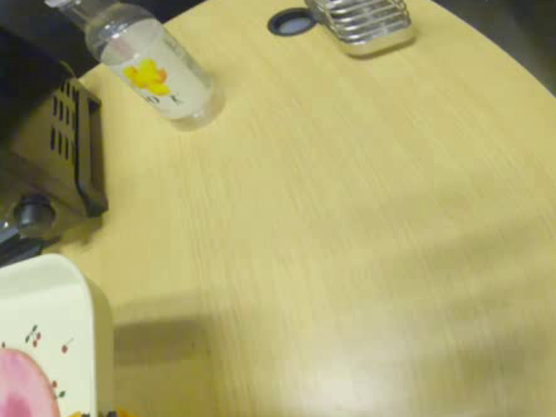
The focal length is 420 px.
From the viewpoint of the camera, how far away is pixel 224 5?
0.467 meters

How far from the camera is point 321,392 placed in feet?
0.718

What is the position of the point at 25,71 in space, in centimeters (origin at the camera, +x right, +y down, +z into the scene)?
(-23.9, -17.2, 34.0)

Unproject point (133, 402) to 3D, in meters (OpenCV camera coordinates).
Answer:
(-0.094, 0.160, 0.251)

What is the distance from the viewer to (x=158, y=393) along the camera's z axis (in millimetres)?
250

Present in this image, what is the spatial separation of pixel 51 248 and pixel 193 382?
0.778ft

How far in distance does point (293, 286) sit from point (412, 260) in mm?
80

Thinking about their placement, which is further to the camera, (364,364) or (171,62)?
(171,62)

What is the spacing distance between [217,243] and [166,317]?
0.074 m

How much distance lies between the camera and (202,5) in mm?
493

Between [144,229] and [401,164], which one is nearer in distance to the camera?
[401,164]

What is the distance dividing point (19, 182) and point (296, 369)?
254 mm

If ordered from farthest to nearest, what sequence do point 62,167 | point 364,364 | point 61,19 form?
point 61,19
point 62,167
point 364,364

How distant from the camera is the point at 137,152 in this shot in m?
0.390

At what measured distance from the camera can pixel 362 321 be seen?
23.4cm

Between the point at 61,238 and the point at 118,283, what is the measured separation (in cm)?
11.3

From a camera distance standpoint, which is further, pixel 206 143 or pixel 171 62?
pixel 206 143

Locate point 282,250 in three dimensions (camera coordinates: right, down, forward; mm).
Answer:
(3, 32, 278)

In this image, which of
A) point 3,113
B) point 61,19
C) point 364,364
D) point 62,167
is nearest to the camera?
point 364,364

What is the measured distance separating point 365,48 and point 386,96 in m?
0.053

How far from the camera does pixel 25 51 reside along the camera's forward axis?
35.9cm

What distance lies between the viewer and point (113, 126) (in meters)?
0.432

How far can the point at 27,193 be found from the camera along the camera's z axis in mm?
280
